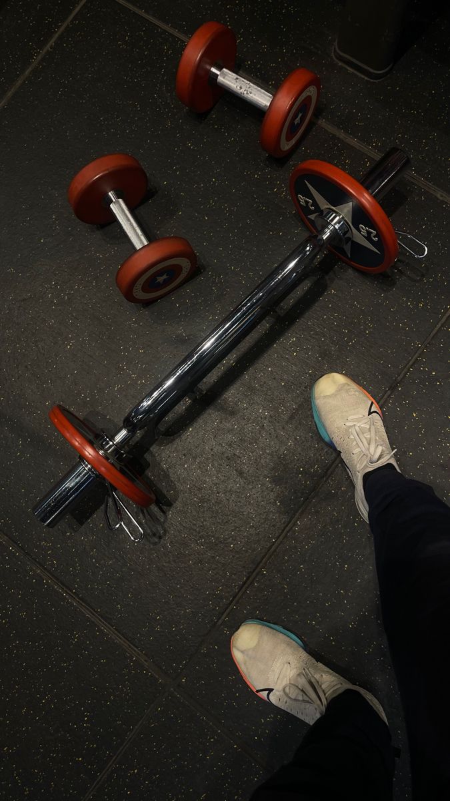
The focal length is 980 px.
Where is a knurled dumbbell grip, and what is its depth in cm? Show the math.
Position in the image: (127, 220)
Endpoints: (108, 192), (143, 247)
Apparent size = sqrt((143 - 108)**2 + (247 - 192)**2) = 65 px
Real size ~ 11.1 cm
Distance from the camera = focal length * real size / apparent size = 980 * 11.1 / 65 = 167.4 cm
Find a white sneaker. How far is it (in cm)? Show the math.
Position in the image: (287, 671)
Endpoints: (231, 637), (387, 722)
Apparent size = sqrt((387 - 231)**2 + (722 - 637)**2) = 178 px
Real size ~ 30.4 cm
Distance from the camera = focal length * real size / apparent size = 980 * 30.4 / 178 = 167.4 cm
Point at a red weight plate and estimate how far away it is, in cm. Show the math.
Position in the image: (351, 207)
Endpoints: (299, 164), (393, 263)
Apparent size = sqrt((393 - 299)**2 + (263 - 164)**2) = 137 px
Real size ~ 22.4 cm
Distance from the camera = focal length * real size / apparent size = 980 * 22.4 / 137 = 160.2 cm
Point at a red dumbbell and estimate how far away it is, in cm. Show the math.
Position in the image: (115, 203)
Endpoints: (91, 163), (168, 292)
Apparent size = sqrt((168 - 91)**2 + (292 - 163)**2) = 150 px
Real size ~ 25.9 cm
Distance from the camera = focal length * real size / apparent size = 980 * 25.9 / 150 = 169.2 cm
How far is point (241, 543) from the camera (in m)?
1.743
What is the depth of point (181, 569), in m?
1.747
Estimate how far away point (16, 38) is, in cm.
190.7
